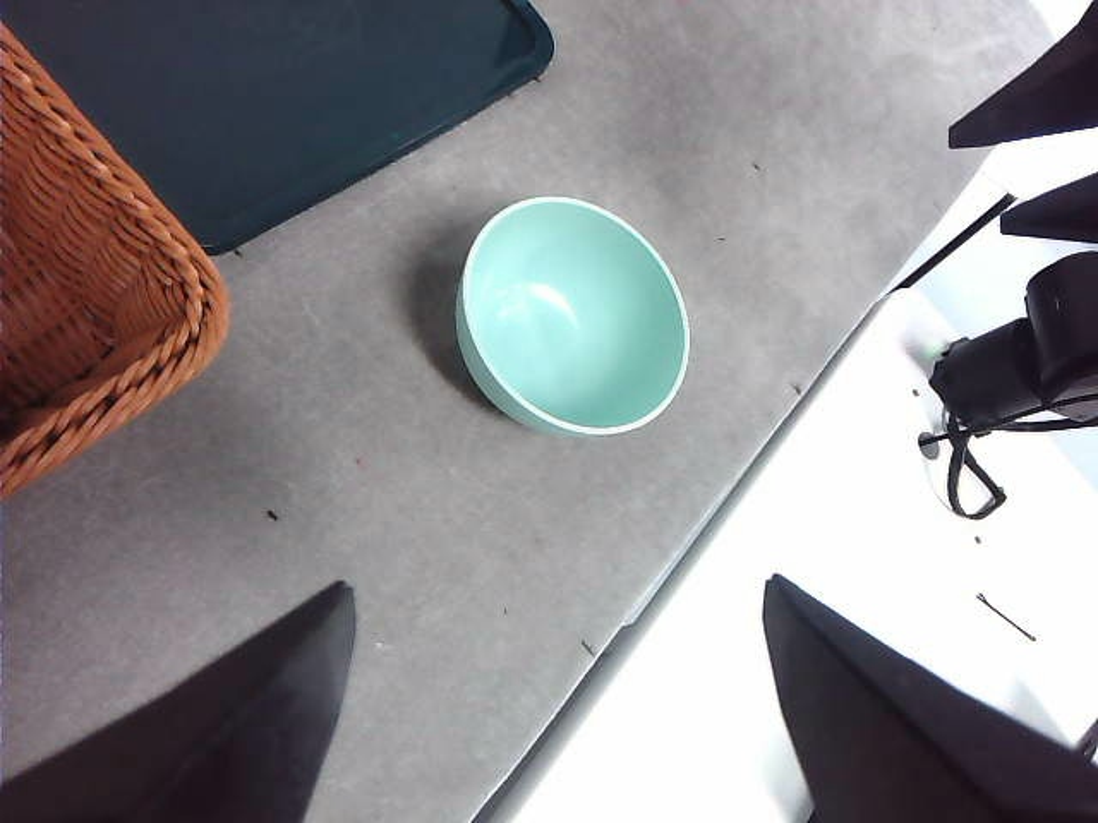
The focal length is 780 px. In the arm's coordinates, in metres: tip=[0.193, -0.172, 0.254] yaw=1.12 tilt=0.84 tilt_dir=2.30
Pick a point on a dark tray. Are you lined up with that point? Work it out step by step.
Dark tray: at (249, 107)
Spot straight below the gripper: (347, 691)
Error right in the image ≈ -0.075 m
Error up in the image ≈ 0.264 m
Image right, in the arm's axes = (cos(yaw), sin(yaw)) = (cos(1.12), sin(1.12)) = (0.436, 0.900)
Image up, in the arm's axes = (-sin(yaw), cos(yaw)) = (-0.900, 0.436)
Move = error right × image right + error up × image up = -0.075 × (0.436, 0.900) + 0.264 × (-0.900, 0.436) = (-0.270, 0.048) m
Goal = tip + move = (0.193, -0.172) + (-0.270, 0.048) = (-0.077, -0.124) m
Distance to move = √((-0.270)² + 0.048²) = 0.274 m
Lined up (within 0.02 m)? 0.274 ≥ 0.02, so no
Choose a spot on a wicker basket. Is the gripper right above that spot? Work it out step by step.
Wicker basket: at (112, 295)
Spot straight below the gripper: (347, 691)
Error right in the image ≈ -0.108 m
Error up in the image ≈ 0.141 m
Image right, in the arm's axes = (cos(yaw), sin(yaw)) = (cos(1.12), sin(1.12)) = (0.436, 0.900)
Image up, in the arm's axes = (-sin(yaw), cos(yaw)) = (-0.900, 0.436)
Move = error right × image right + error up × image up = -0.108 × (0.436, 0.900) + 0.141 × (-0.900, 0.436) = (-0.174, -0.036) m
Goal = tip + move = (0.193, -0.172) + (-0.174, -0.036) = (0.019, -0.208) m
Distance to move = √((-0.174)² + (-0.036)²) = 0.178 m
Lined up (within 0.02 m)? 0.178 ≥ 0.02, so no
